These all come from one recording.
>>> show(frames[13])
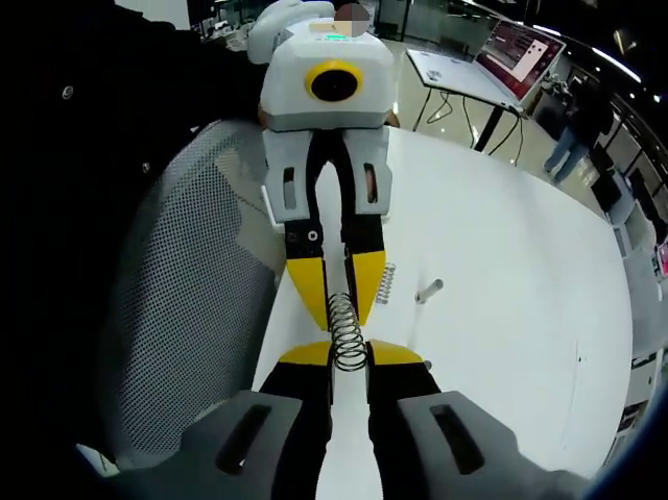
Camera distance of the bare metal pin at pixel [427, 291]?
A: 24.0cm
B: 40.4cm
A
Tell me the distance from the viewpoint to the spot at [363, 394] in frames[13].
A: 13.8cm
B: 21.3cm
B
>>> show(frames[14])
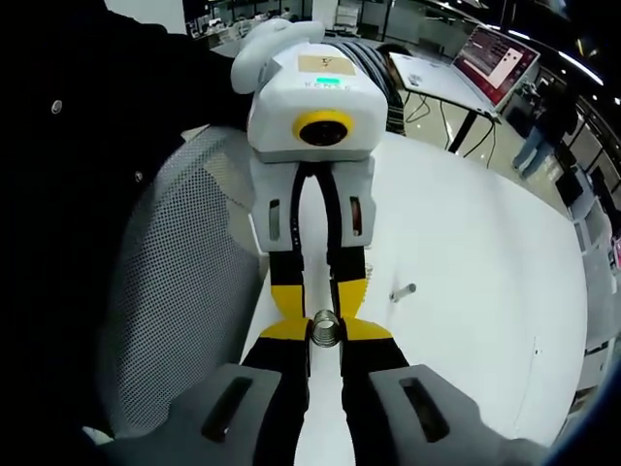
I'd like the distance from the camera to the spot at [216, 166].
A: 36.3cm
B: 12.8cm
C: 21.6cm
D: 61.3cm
C
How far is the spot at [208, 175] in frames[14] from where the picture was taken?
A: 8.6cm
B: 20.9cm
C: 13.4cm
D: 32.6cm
B
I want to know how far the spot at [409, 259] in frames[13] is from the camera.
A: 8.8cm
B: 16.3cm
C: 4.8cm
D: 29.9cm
D
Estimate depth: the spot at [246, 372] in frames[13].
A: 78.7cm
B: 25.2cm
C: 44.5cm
B
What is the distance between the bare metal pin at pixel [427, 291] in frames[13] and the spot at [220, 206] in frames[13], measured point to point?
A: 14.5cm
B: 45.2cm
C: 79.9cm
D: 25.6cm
D
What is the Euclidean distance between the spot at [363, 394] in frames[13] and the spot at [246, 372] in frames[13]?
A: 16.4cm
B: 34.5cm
A
